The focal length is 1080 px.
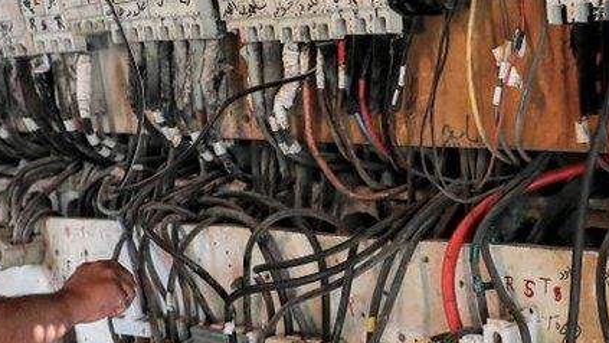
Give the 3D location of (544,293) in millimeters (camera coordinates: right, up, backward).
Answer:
(260, -131, -1147)

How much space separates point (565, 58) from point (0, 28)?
3.11 feet

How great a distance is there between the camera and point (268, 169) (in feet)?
4.93

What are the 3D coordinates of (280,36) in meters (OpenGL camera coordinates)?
(-0.03, 0.16, -1.30)

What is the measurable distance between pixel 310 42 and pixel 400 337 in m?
0.37

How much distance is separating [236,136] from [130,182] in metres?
0.23

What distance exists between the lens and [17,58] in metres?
1.72

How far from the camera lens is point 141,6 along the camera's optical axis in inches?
57.1

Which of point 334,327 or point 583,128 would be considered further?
point 334,327

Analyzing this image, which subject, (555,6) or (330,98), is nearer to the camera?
(555,6)

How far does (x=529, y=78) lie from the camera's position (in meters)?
1.11

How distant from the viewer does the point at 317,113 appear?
133 cm

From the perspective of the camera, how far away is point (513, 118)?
3.76ft

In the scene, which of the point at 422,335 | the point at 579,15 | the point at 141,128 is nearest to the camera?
the point at 579,15

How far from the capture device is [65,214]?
1808mm

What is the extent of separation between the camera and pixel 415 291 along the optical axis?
127 centimetres

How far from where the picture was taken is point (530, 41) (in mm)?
1115

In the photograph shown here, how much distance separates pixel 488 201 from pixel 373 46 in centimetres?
22

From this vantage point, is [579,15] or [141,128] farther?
[141,128]

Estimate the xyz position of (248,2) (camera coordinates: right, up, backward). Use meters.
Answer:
(-0.06, 0.20, -1.32)

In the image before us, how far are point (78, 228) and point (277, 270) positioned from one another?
1.41 feet

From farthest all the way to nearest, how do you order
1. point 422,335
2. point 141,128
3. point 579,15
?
1. point 141,128
2. point 422,335
3. point 579,15

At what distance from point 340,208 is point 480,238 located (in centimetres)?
30
